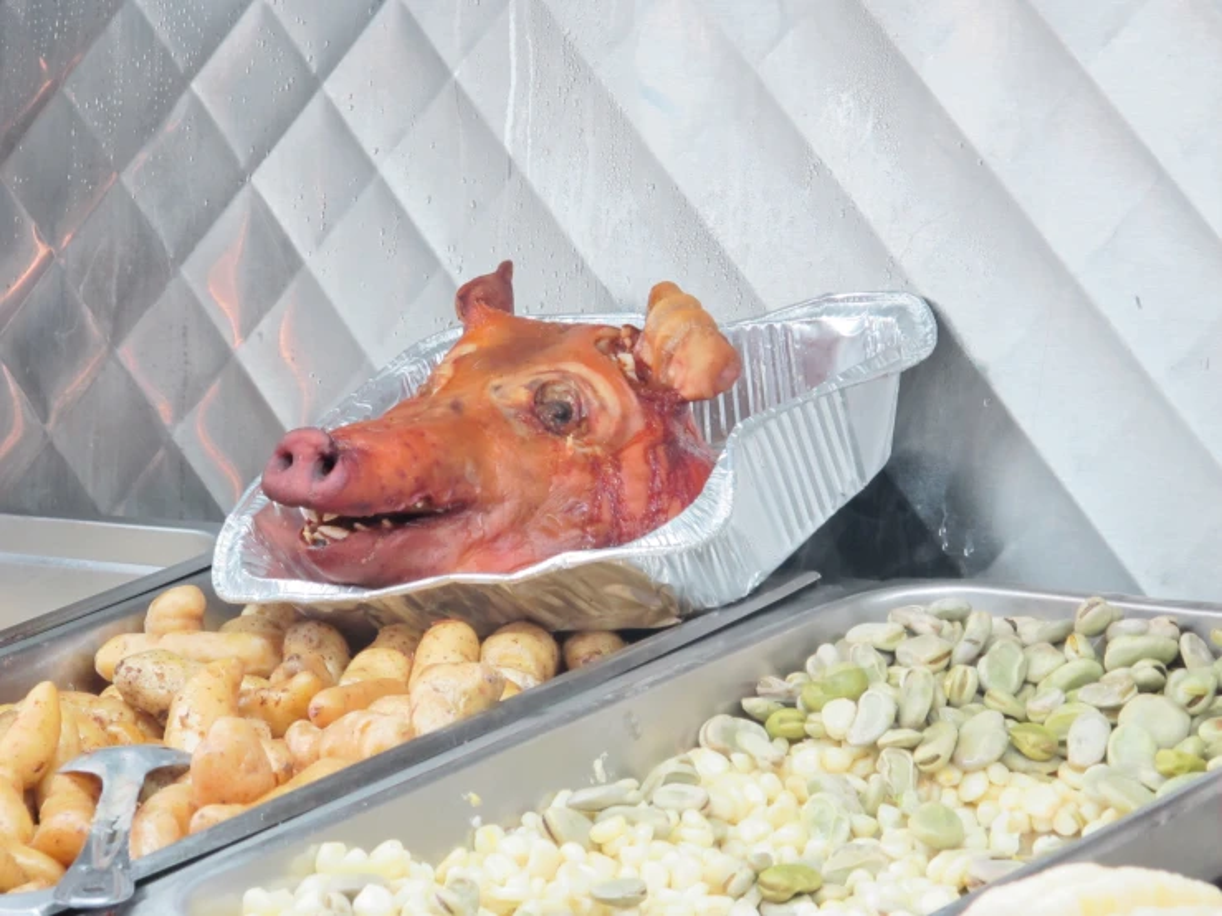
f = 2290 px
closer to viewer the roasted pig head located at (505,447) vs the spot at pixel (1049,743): the spot at pixel (1049,743)
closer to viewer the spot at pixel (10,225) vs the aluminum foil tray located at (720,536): the aluminum foil tray located at (720,536)
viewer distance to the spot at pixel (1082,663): 1.17 m
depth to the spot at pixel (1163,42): 1.32 m
